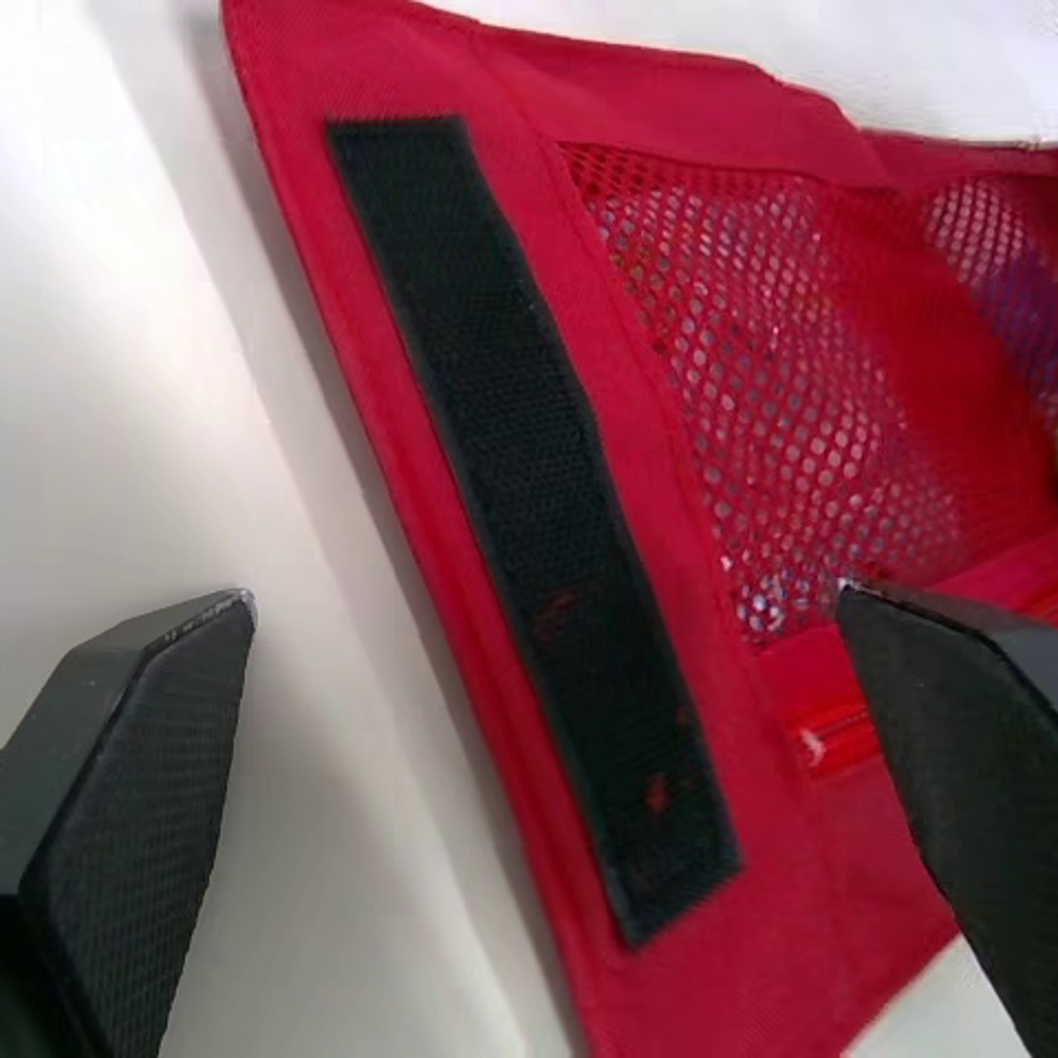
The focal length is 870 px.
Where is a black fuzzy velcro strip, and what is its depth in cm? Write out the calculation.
Pixel: (534, 530)
Edge pixels: (401, 122), (691, 904)
Size in pixels = sqrt((691 - 401)^2 + (904 - 122)^2) = 834 px
Physical size: about 10.9 cm
Distance = focal length * physical size / size in pixels = 870 * 10.9 / 834 = 11.4 cm
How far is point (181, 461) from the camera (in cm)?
10.1
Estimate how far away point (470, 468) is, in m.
0.109
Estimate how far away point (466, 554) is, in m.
0.106
